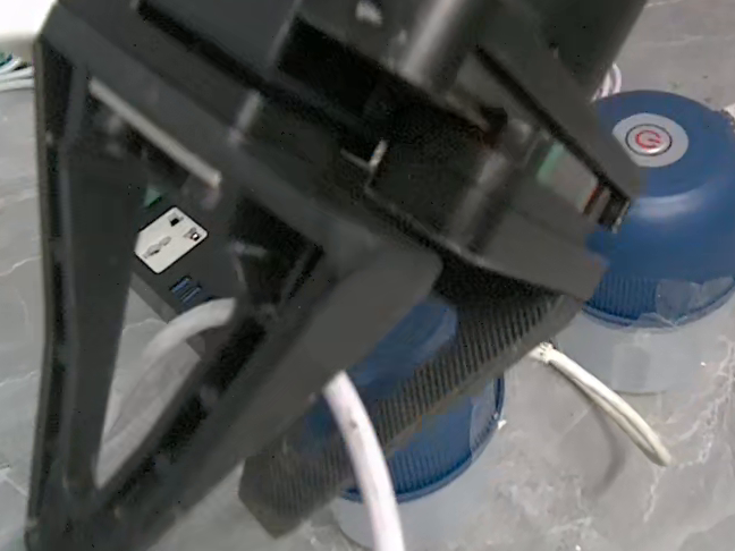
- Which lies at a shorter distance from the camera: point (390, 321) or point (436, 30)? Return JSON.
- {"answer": "point (436, 30)"}
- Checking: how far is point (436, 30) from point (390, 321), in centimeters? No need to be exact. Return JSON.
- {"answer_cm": 4}
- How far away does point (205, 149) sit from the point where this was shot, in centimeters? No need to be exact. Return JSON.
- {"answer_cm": 10}
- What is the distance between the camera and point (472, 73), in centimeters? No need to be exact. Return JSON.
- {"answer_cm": 9}
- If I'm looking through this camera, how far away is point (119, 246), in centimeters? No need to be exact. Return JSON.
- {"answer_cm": 14}
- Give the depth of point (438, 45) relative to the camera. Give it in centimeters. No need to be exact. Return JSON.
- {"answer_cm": 9}
